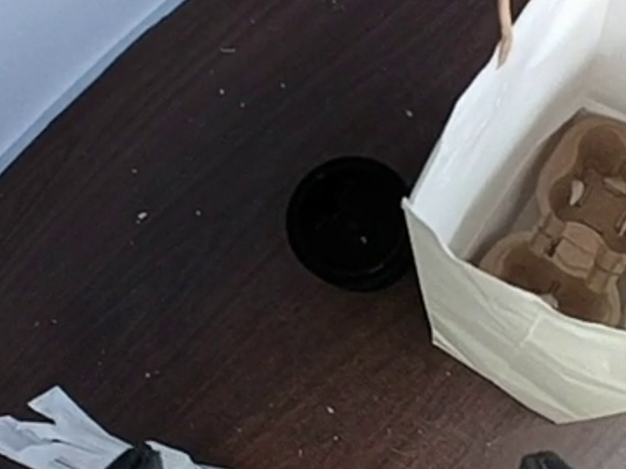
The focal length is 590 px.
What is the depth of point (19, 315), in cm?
48.5
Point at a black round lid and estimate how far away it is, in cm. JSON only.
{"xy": [352, 223], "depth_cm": 41.3}
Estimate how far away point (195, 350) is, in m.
0.44
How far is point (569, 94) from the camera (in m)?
0.38
